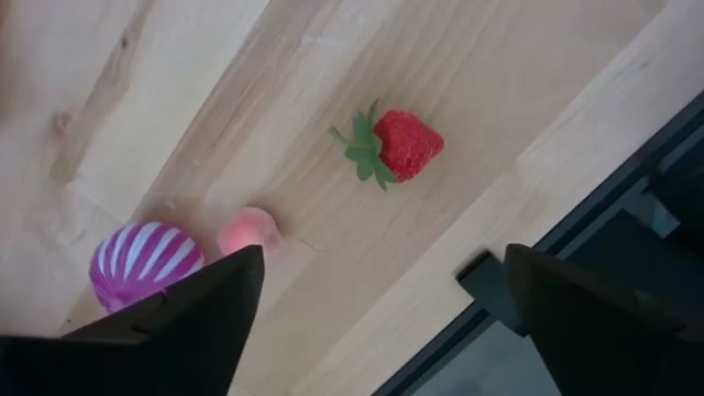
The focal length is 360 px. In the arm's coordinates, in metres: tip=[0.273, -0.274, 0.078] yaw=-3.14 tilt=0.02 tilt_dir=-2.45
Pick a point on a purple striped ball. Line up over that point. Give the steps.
Purple striped ball: pixel (150, 254)
Where the gripper would land: (372, 186)
Error right in the image ≈ -0.106 m
Error up in the image ≈ -0.024 m
Image right, in the arm's axes = (cos(yaw), sin(yaw)) = (cos(-3.14), sin(-3.14)) = (-1.000, -0.002)
Image up, in the arm's axes = (-sin(yaw), cos(yaw)) = (0.002, -1.000)
Move = error right × image right + error up × image up = -0.106 × (-1.000, -0.002) + (-0.024) × (0.002, -1.000) = (0.106, 0.024) m
New position = tip + move = (0.273, -0.274) + (0.106, 0.024) = (0.379, -0.250) m
Distance to move = √(0.106² + 0.024²) = 0.109 m
Already lined up (within 0.02 m)? 0.109 ≥ 0.02, so no
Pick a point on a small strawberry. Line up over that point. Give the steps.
Small strawberry: pixel (394, 147)
Where the gripper would land: (372, 186)
Error right in the image ≈ 0.007 m
Error up in the image ≈ 0.025 m
Image right, in the arm's axes = (cos(yaw), sin(yaw)) = (cos(-3.14), sin(-3.14)) = (-1.000, -0.002)
Image up, in the arm's axes = (-sin(yaw), cos(yaw)) = (0.002, -1.000)
Move = error right × image right + error up × image up = 0.007 × (-1.000, -0.002) + 0.025 × (0.002, -1.000) = (-0.007, -0.025) m
New position = tip + move = (0.273, -0.274) + (-0.007, -0.025) = (0.266, -0.299) m
Distance to move = √((-0.007)² + (-0.025)²) = 0.026 m
Already lined up (within 0.02 m)? 0.026 ≥ 0.02, so no
